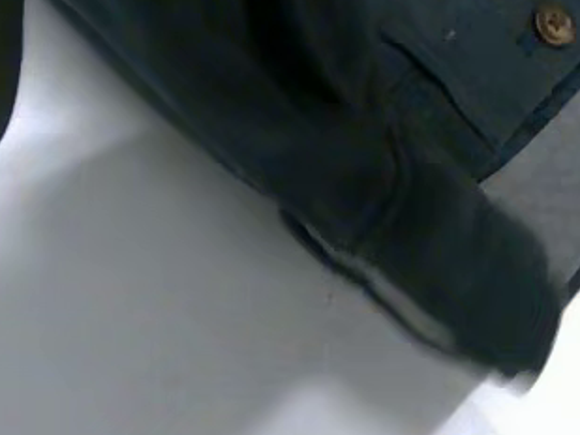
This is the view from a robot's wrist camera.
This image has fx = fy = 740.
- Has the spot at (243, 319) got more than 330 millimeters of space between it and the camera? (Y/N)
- N
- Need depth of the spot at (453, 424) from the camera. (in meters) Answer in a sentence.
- The spot at (453, 424) lies at roughly 0.187 meters from the camera.
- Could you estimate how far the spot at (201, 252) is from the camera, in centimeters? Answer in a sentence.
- The spot at (201, 252) appears at a camera distance of 18.0 centimeters.
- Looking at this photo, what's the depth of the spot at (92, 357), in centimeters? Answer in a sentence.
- From the viewpoint of this photo, the spot at (92, 357) is 15.6 centimeters away.
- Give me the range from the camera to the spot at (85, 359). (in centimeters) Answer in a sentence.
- The depth of the spot at (85, 359) is 15.5 centimeters.
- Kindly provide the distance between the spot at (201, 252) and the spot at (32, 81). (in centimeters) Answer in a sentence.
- The real-world distance between the spot at (201, 252) and the spot at (32, 81) is approximately 6.0 centimeters.
